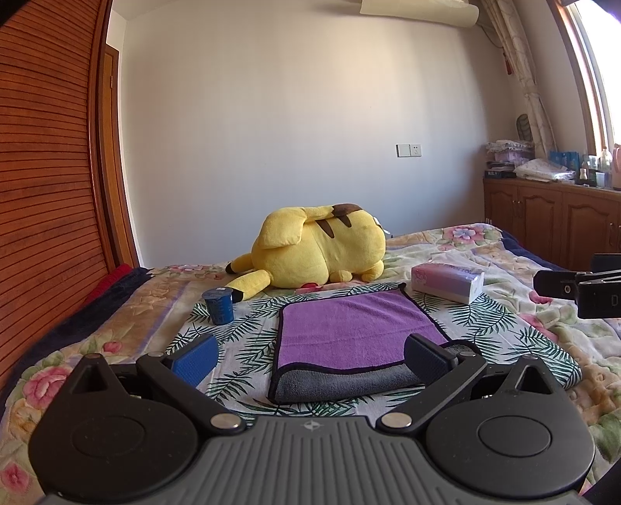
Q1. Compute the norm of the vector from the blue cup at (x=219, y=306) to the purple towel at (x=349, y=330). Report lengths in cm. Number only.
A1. 27.0

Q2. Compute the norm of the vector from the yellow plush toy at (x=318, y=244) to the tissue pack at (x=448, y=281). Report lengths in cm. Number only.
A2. 36.9

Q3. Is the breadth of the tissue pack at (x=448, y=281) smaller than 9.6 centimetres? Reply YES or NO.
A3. YES

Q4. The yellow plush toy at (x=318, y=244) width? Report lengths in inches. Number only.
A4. 8.6

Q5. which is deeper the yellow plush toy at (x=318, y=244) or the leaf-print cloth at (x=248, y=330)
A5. yellow plush toy

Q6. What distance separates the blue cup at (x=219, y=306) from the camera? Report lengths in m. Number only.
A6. 0.574

